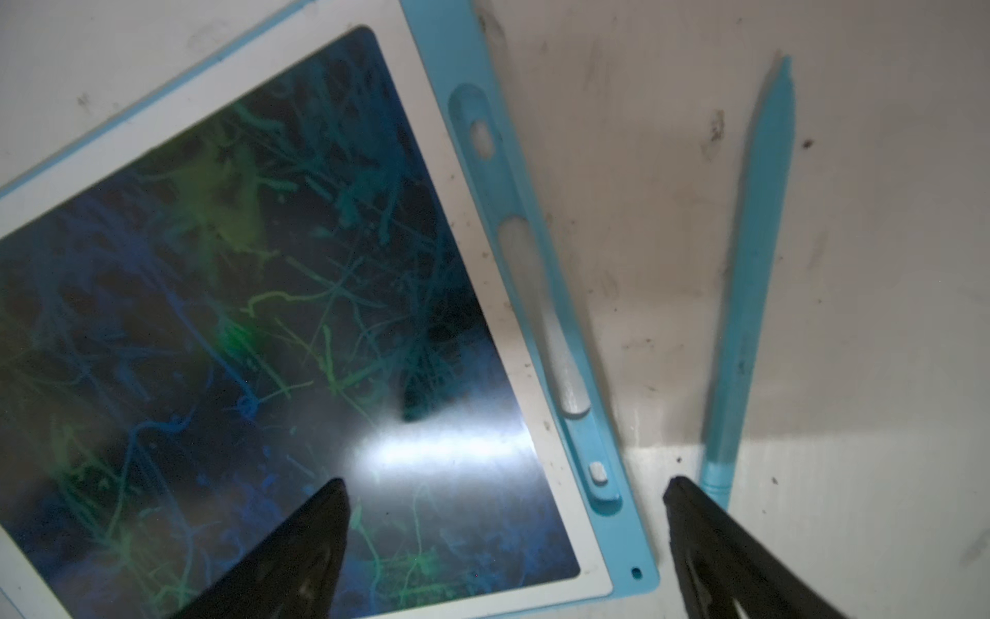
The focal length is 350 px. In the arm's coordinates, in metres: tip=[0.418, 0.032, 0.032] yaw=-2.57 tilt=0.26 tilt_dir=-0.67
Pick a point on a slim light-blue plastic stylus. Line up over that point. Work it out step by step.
Slim light-blue plastic stylus: at (751, 278)
Going straight down, the gripper lands at: (503, 462)
Error right in the picture: about 0.065 m
Error up in the picture: about 0.057 m
Picture right, in the arm's axes = (cos(yaw), sin(yaw)) = (cos(-2.57), sin(-2.57)) = (-0.841, -0.541)
Picture up, in the arm's axes = (-sin(yaw), cos(yaw)) = (0.541, -0.841)
Move = error right * picture right + error up * picture up = 0.065 * (-0.841, -0.541) + 0.057 * (0.541, -0.841) = (-0.024, -0.083) m
Target = tip + move = (0.418, 0.032) + (-0.024, -0.083) = (0.394, -0.051) m
Distance to move = sqrt((-0.024)^2 + (-0.083)^2) = 0.086 m
Lined up before moving (within 0.02 m)? 0.086 >= 0.02, so no
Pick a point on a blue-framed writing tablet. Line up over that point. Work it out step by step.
Blue-framed writing tablet: at (444, 54)
Going straight down, the gripper lands at: (503, 462)
Error right in the picture: about -0.015 m
Error up in the picture: about 0.107 m
Picture right, in the arm's axes = (cos(yaw), sin(yaw)) = (cos(-2.57), sin(-2.57)) = (-0.841, -0.541)
Picture up, in the arm's axes = (-sin(yaw), cos(yaw)) = (0.541, -0.841)
Move = error right * picture right + error up * picture up = -0.015 * (-0.841, -0.541) + 0.107 * (0.541, -0.841) = (0.071, -0.082) m
Target = tip + move = (0.418, 0.032) + (0.071, -0.082) = (0.489, -0.050) m
Distance to move = sqrt(0.071^2 + (-0.082)^2) = 0.108 m
Lined up before moving (within 0.02 m)? 0.108 >= 0.02, so no
